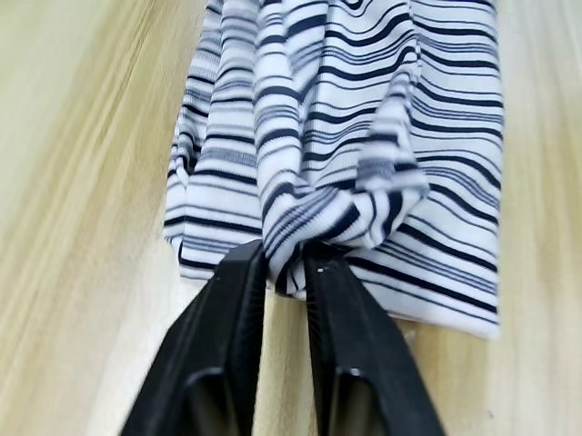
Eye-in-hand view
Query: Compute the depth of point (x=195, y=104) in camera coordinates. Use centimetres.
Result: 13.9 cm
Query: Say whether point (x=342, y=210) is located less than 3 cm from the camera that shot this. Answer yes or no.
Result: no
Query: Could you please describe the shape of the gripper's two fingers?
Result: They are long and angular, narrowing towards their tips.
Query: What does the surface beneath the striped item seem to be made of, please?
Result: It seems to be made of wood, or something with a wood-grain finish.
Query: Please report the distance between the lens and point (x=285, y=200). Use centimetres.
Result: 9.1 cm
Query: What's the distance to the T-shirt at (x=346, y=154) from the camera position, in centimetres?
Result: 11.3 cm
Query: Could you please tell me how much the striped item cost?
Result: Sorry, the photo can't show that.
